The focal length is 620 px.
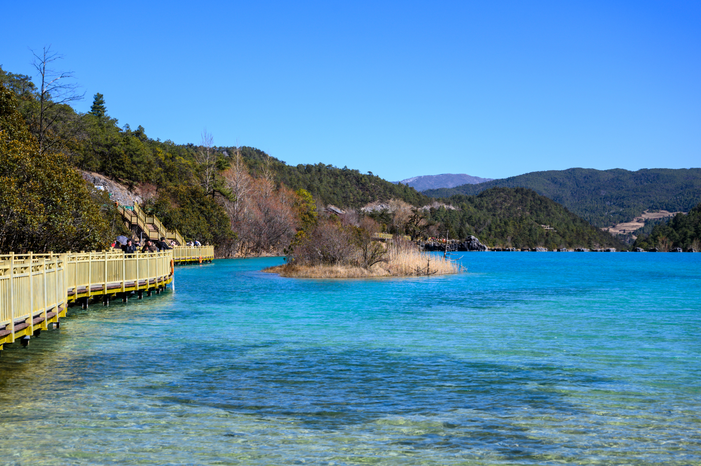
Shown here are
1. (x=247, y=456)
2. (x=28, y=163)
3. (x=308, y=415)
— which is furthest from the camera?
(x=28, y=163)

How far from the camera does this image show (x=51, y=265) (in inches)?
637

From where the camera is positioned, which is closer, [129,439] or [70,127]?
[129,439]

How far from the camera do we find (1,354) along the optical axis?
1303 centimetres

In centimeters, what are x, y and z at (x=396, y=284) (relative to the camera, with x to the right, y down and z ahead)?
(277, 310, 3716)

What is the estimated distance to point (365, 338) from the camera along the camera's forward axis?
54.5 ft

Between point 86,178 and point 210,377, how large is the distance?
6696 centimetres

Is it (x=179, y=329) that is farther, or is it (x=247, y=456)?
(x=179, y=329)

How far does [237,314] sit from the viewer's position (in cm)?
2239

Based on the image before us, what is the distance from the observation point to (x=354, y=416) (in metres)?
8.70

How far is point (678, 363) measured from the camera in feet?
43.0

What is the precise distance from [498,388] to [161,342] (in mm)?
8765

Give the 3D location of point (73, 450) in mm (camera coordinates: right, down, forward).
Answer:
(-3206, 2518, 7164)

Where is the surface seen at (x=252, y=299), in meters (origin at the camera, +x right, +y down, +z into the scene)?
(-4.48, 3.05, 28.20)

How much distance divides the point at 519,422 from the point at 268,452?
3.48m

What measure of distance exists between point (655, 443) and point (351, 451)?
12.3 ft

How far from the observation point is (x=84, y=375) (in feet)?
37.2

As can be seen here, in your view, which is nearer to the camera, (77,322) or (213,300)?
(77,322)

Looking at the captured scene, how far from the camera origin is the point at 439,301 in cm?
2739

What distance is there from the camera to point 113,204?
56.6 meters

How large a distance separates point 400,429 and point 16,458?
449 centimetres

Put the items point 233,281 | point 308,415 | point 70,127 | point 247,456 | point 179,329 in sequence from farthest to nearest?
point 70,127, point 233,281, point 179,329, point 308,415, point 247,456

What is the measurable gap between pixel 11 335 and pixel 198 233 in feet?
206
